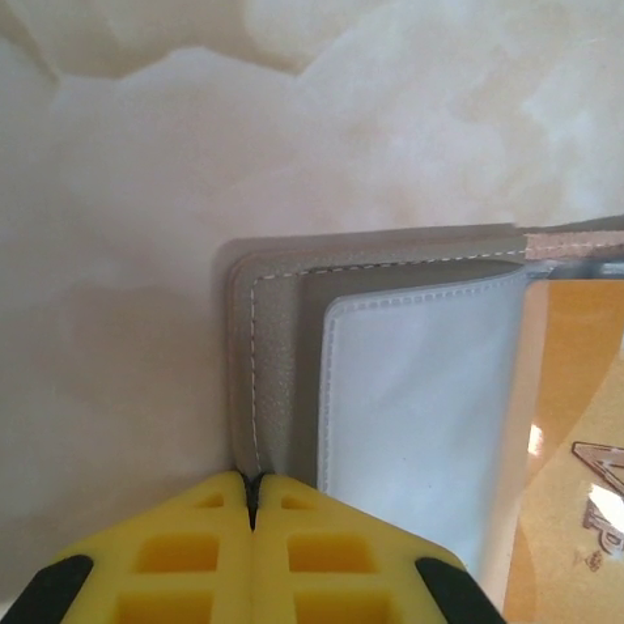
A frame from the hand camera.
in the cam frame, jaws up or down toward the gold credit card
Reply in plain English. Seen from the hand camera, aiming at the gold credit card calls for a shift down.
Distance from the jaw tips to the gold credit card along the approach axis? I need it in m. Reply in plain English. The approach-axis offset between the TCP and the gold credit card is 0.012 m.
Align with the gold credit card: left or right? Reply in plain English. Relative to the gripper, the gold credit card is on the right.
